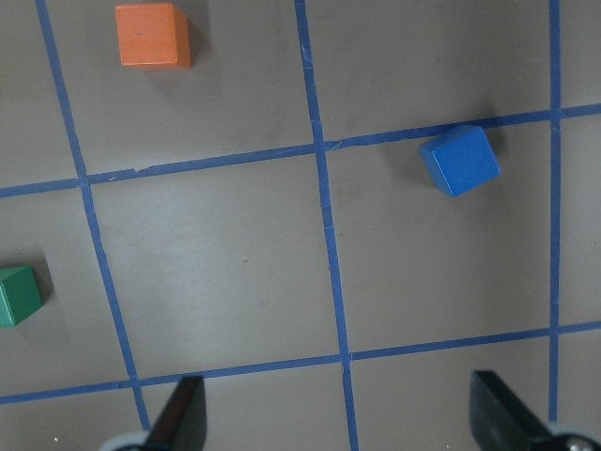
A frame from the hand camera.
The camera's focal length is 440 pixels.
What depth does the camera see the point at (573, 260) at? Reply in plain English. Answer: It's about 47 cm away.
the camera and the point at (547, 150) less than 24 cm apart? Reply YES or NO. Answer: NO
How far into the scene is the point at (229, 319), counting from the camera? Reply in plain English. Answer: 49 cm from the camera.
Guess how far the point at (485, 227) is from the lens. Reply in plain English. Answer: About 46 cm from the camera.
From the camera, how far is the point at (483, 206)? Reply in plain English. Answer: 45 cm or so.
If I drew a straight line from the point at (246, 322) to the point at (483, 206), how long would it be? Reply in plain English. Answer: Close to 28 cm.
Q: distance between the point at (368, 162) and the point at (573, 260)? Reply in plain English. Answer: About 25 cm, straight-line.
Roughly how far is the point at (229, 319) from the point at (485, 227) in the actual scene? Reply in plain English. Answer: That's roughly 29 cm.
